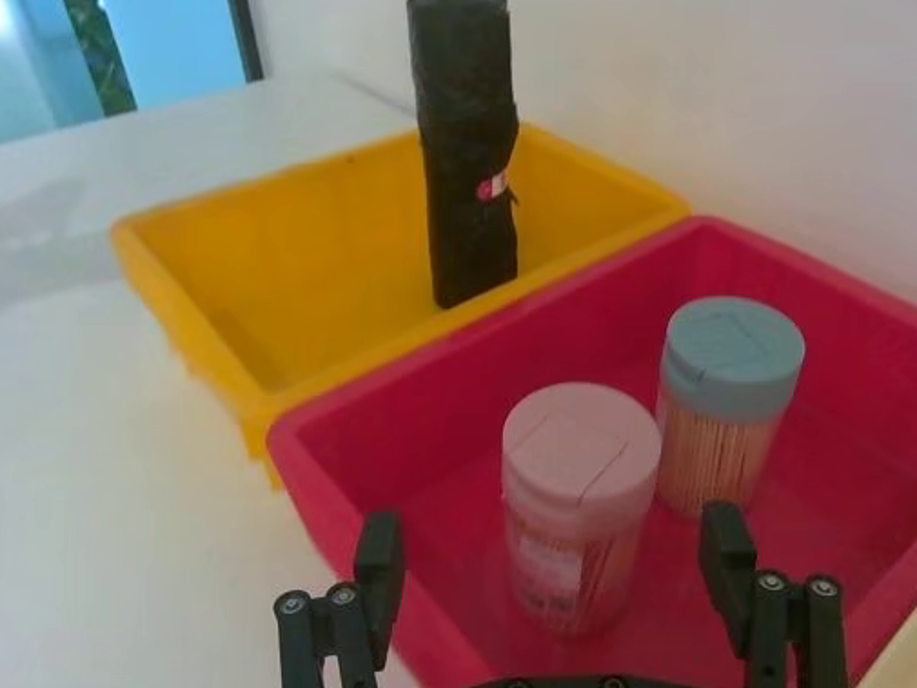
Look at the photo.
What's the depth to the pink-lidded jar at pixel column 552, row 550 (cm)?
22.7 cm

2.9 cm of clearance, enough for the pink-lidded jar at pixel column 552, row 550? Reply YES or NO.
NO

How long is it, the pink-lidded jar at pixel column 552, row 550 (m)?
0.091 m

